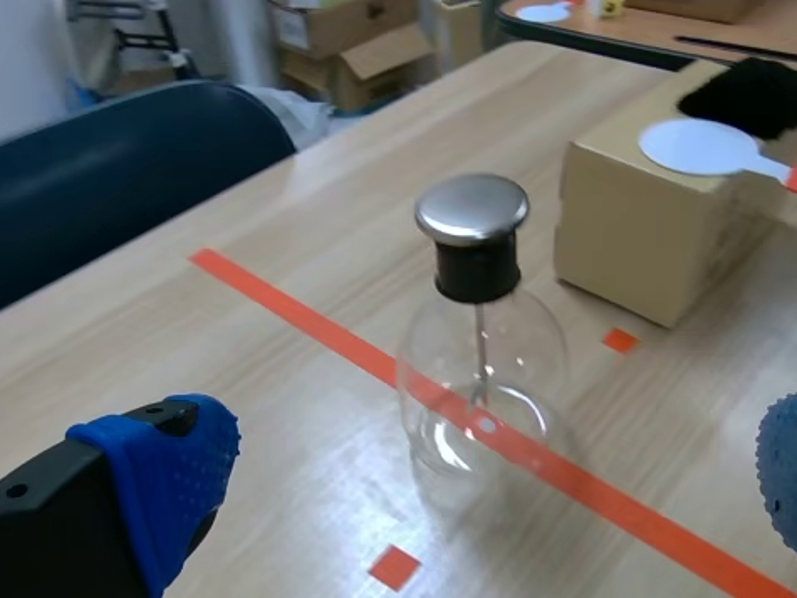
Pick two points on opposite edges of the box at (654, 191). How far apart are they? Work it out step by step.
Actual size ≈ 13.0 cm
Endpoints: (606, 121), (715, 280)
Size in pixels = sqrt((715 - 606)^2 + (280 - 121)^2) = 193 px
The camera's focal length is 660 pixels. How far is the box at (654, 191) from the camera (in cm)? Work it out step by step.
Distance from the camera = focal length * actual size / size in pixels = 660 * 13.0 / 193 = 44.5 cm
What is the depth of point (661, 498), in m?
0.356
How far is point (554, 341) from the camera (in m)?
0.335
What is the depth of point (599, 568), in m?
0.329
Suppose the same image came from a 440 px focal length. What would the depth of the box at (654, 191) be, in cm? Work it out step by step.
Distance from the camera = focal length * actual size / size in pixels = 440 * 13.0 / 193 = 29.6 cm
